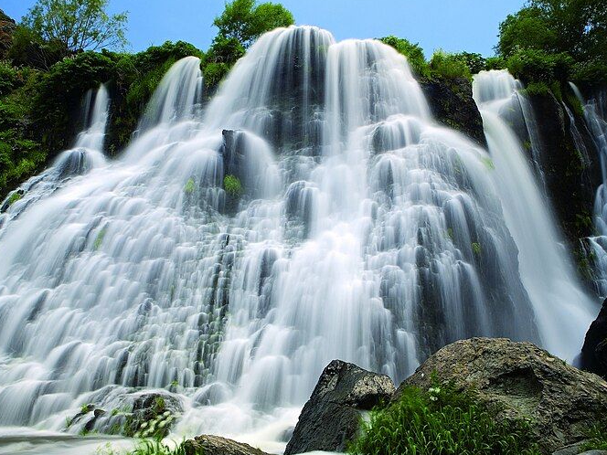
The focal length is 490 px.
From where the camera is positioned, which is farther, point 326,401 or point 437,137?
point 437,137

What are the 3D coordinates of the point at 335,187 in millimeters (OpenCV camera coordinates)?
(909, -1156, 14364)

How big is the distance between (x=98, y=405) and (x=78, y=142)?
1344cm

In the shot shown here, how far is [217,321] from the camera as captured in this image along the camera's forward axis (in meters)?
10.7

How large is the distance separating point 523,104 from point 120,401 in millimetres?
17724

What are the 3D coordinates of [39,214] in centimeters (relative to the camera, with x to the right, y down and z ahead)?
(-792, -40, 1452)

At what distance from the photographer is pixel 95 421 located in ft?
26.1

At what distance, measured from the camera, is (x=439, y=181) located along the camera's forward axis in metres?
12.9

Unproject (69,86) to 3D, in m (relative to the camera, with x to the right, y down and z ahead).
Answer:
(-9.93, -6.00, 20.55)

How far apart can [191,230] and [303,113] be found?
6599mm

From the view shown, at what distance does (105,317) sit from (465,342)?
7.93 metres

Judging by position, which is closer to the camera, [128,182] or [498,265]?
[498,265]

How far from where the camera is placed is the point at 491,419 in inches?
194

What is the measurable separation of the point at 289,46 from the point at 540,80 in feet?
33.2

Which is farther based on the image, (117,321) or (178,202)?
(178,202)

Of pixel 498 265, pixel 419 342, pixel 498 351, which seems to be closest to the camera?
pixel 498 351

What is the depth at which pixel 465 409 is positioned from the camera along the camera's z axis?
5.19 meters

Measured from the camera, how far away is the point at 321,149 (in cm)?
1613

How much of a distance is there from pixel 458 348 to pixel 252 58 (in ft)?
53.2

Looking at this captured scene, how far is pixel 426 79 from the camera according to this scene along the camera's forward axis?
58.0 feet

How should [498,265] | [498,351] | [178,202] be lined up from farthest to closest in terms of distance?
[178,202], [498,265], [498,351]

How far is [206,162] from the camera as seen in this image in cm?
1500

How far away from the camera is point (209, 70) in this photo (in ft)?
64.7
